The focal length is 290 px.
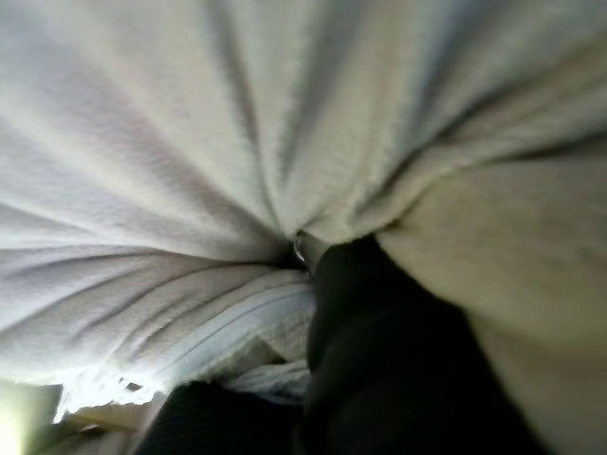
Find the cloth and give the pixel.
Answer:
[191,124]

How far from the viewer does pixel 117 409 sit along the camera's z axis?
1133mm

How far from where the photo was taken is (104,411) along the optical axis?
112.9 cm

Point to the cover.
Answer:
(171, 180)
